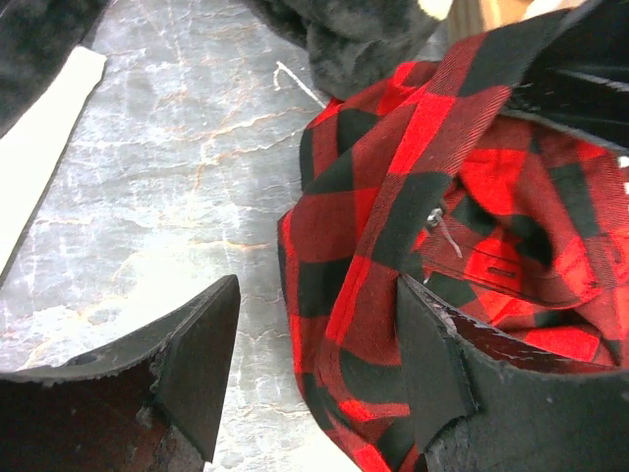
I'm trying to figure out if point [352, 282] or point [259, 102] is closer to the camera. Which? Point [352, 282]
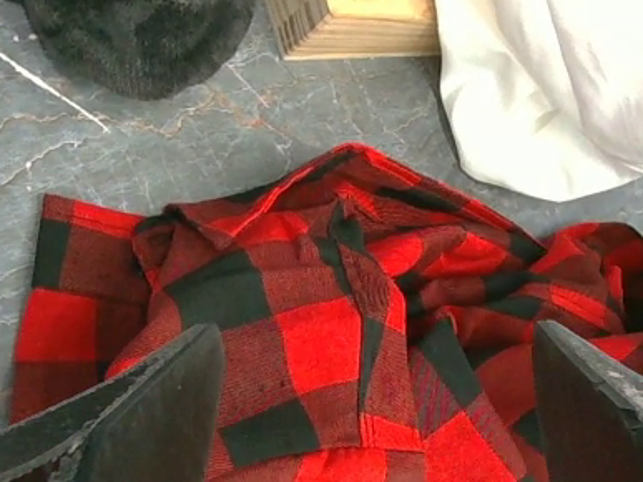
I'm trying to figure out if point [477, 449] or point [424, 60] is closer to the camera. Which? Point [477, 449]
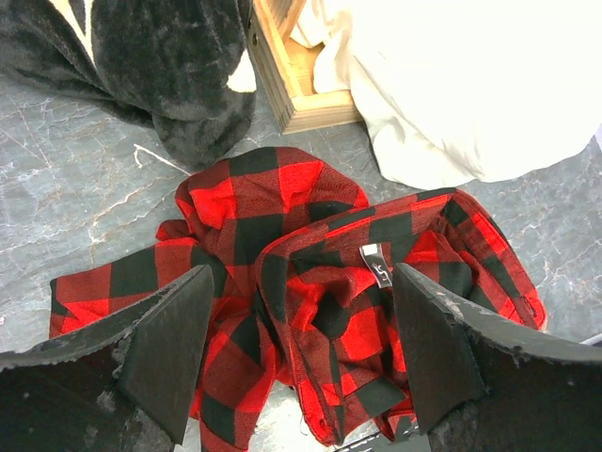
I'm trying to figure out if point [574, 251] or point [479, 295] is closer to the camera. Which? Point [479, 295]
